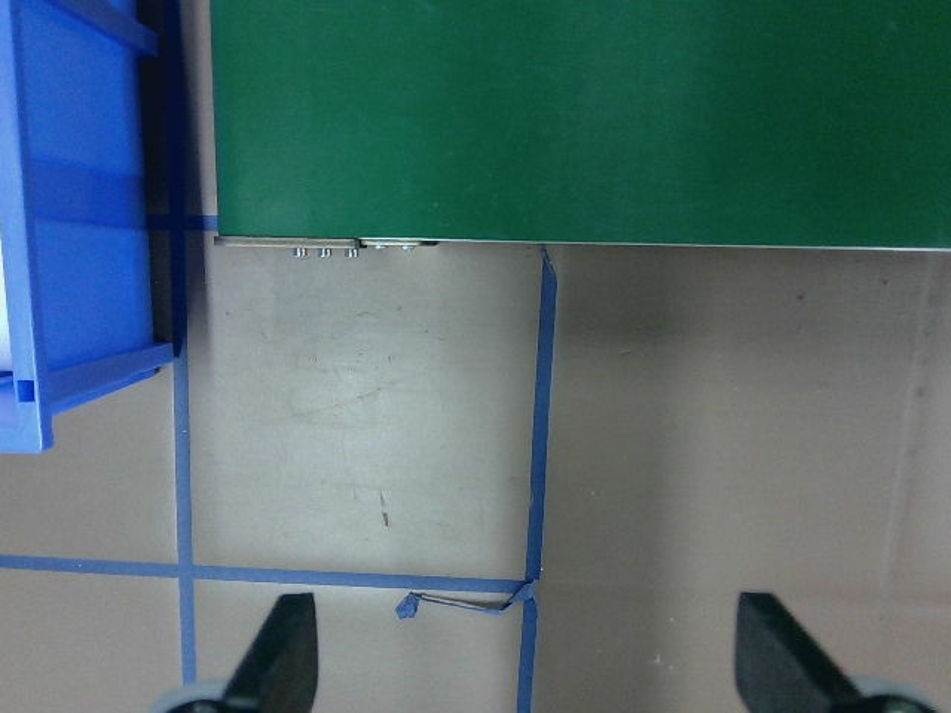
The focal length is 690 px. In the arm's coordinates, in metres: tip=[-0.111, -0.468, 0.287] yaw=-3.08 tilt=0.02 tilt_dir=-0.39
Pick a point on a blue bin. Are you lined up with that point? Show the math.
Blue bin: at (78, 342)
Where the gripper would land: (509, 399)
Offset right in the image: about -0.228 m
Offset up in the image: about 0.049 m
Image right, in the arm's axes = (cos(yaw), sin(yaw)) = (cos(-3.08), sin(-3.08)) = (-0.998, -0.062)
Image up, in the arm's axes = (-sin(yaw), cos(yaw)) = (0.062, -0.998)
Move = offset right * image right + offset up * image up = -0.228 * (-0.998, -0.062) + 0.049 * (0.062, -0.998) = (0.231, -0.035) m
New position = tip + move = (-0.111, -0.468) + (0.231, -0.035) = (0.120, -0.503) m
Length of the move = sqrt(0.231^2 + (-0.035)^2) = 0.234 m
Lined up (within 0.02 m)? 0.234 >= 0.02, so no
